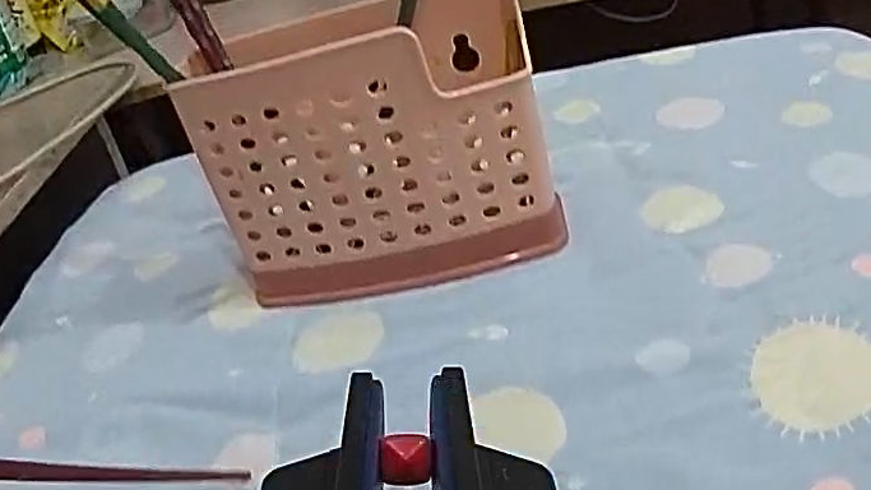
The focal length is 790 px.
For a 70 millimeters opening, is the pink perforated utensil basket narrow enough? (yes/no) No.
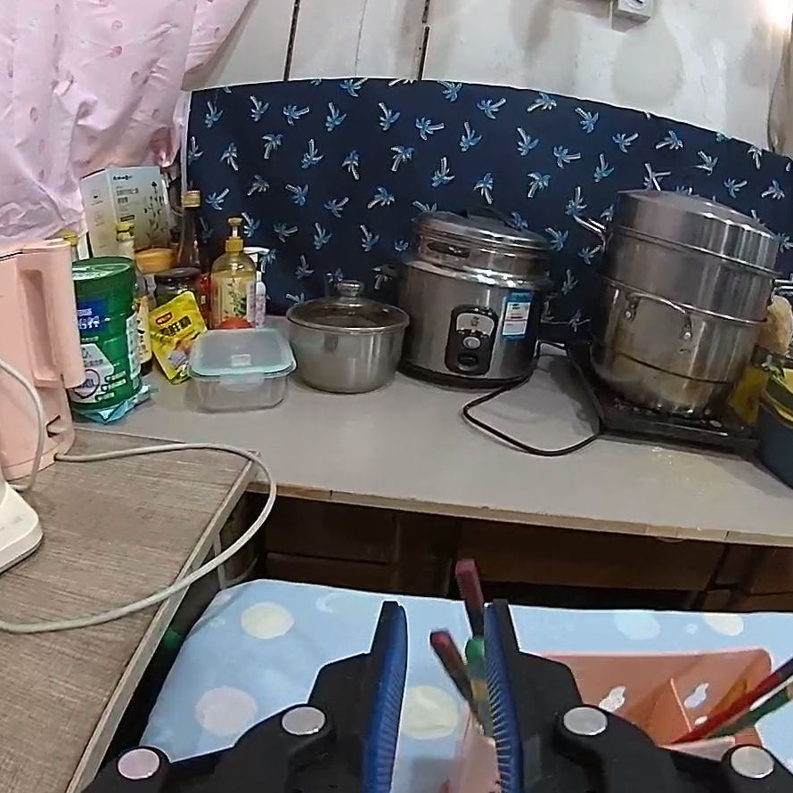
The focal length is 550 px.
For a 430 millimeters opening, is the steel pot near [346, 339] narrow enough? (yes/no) Yes.
